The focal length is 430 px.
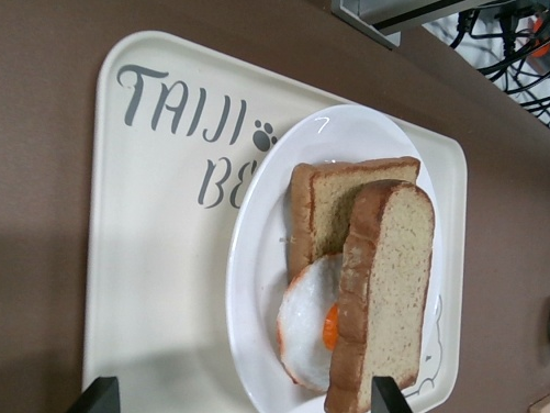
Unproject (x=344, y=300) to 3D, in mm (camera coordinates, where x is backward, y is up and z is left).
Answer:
(-239, -53, -39)

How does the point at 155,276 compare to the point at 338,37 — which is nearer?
the point at 155,276

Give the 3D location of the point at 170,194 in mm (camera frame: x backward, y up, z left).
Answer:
(-228, 6, 56)

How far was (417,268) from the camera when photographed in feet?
0.96

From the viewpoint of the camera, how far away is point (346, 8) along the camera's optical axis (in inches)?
12.44

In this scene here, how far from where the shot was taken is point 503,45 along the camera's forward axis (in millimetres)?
531

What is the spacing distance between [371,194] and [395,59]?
0.603ft

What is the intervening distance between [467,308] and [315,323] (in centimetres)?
30.0

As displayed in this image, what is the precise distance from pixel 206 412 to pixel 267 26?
24.0 cm

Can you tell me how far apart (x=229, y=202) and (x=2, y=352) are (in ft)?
0.44

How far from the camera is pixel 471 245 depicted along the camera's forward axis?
1.592 ft

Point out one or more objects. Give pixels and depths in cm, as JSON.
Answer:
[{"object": "darker slice", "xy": [330, 200], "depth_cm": 26.2}, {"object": "plate", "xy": [260, 275], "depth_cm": 26.4}, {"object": "tray", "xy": [145, 242], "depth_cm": 21.8}, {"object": "fried egg", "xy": [305, 324], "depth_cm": 25.6}]

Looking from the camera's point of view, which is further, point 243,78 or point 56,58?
point 243,78

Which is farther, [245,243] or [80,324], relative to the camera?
[245,243]

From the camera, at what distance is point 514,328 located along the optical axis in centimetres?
58.7

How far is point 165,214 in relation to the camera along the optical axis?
0.742 ft

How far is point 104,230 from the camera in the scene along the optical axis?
0.20 metres

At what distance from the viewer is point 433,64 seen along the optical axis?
0.42 metres
